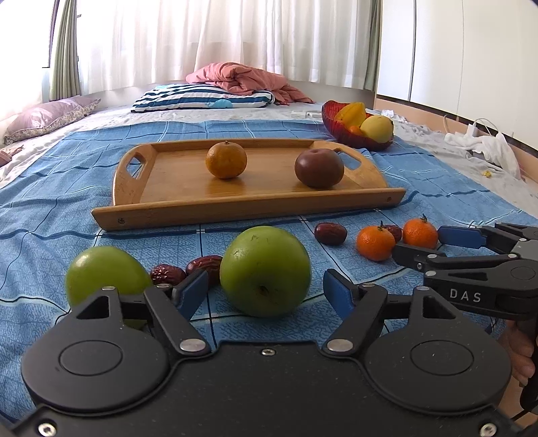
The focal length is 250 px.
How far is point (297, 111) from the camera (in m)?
1.080
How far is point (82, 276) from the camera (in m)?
0.108
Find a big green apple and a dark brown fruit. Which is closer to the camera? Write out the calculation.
Big green apple: pixel (264, 271), depth ≈ 13.6 cm
Dark brown fruit: pixel (319, 167), depth ≈ 31.1 cm
Compare the depths: 13.6 < 31.1
Answer: big green apple
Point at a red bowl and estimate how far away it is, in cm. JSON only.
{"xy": [339, 129], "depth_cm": 59.7}
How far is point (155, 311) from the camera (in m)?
0.076
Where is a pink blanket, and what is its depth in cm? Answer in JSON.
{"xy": [241, 79], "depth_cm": 110.9}
